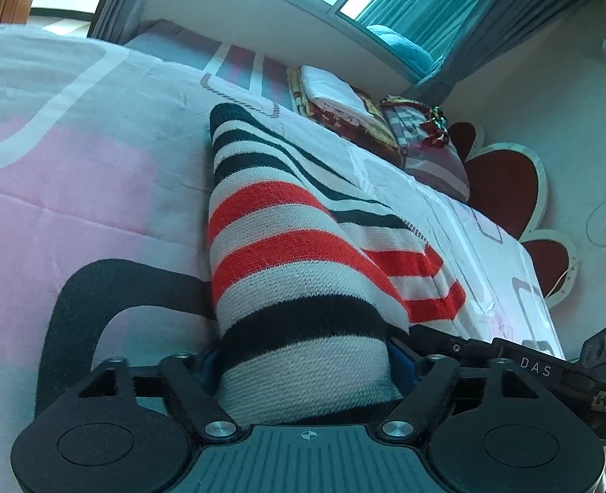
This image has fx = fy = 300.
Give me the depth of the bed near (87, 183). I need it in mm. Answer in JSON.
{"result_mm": 150}

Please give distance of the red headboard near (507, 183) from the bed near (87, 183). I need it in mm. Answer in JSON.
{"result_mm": 1890}

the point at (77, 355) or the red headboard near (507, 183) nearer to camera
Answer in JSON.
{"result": "point at (77, 355)"}

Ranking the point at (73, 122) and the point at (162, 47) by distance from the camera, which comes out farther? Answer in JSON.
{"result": "point at (162, 47)"}

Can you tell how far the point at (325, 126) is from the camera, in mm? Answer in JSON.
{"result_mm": 1139}

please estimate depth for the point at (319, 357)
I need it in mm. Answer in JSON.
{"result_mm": 106}

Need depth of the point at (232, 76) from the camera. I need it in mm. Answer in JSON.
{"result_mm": 1092}

